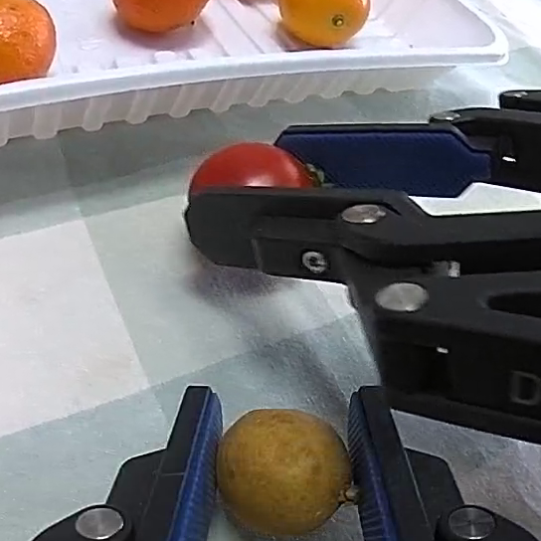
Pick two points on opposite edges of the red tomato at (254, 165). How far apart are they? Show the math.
Physical size ~ 2.7 cm
Edges: (197, 169), (304, 163)
Size in the image = sqrt((304 - 197)**2 + (169 - 163)**2) = 107 px
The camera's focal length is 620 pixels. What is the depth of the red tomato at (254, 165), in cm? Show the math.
Distance from the camera = focal length * physical size / size in the image = 620 * 2.7 / 107 = 15.6 cm
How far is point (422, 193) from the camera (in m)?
0.153
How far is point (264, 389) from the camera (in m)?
0.144
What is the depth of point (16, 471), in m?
0.116
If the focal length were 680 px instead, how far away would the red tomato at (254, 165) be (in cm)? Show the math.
Distance from the camera = focal length * physical size / size in the image = 680 * 2.7 / 107 = 17.2 cm
